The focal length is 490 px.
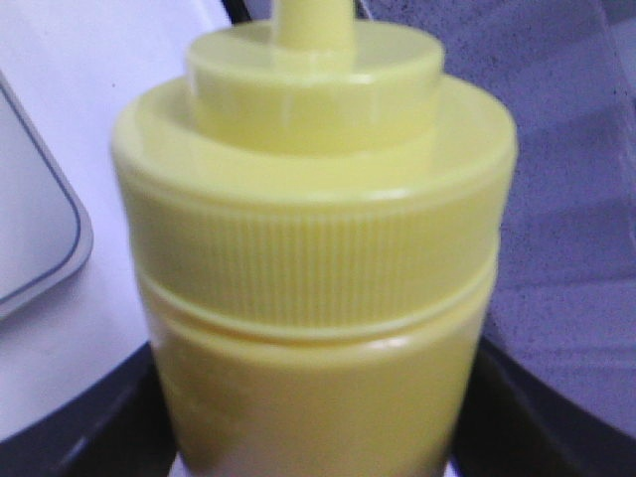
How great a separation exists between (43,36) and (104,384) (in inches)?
8.33

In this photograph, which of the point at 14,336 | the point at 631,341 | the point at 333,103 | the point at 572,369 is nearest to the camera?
the point at 333,103

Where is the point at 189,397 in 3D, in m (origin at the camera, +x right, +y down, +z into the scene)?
(-0.019, 0.026, 0.076)

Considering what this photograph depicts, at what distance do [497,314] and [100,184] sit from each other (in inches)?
9.25

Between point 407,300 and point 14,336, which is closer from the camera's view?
point 407,300

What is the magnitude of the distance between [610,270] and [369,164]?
517 mm

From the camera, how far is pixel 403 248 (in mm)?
60

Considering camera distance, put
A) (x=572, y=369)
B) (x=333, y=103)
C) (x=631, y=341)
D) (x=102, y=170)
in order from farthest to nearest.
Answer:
(x=631, y=341) > (x=572, y=369) > (x=102, y=170) > (x=333, y=103)

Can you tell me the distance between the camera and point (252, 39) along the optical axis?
0.073 meters

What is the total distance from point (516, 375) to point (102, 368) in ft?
0.649

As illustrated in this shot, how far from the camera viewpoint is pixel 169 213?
0.060 m

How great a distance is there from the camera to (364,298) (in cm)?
6.1

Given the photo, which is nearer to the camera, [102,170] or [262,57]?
[262,57]

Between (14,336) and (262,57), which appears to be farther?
(14,336)

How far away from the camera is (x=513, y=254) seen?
13.03 inches

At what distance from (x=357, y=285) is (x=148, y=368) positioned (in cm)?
4.6

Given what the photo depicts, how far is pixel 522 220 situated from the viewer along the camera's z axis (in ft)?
1.159

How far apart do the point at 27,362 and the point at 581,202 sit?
1.502 feet

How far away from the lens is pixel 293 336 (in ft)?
0.206

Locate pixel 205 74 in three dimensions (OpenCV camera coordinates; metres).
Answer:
(-0.014, -0.020, 0.064)

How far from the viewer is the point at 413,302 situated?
0.215 feet

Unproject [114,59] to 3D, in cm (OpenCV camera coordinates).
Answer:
(-10.4, -8.7, 25.6)

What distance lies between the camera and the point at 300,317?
62mm
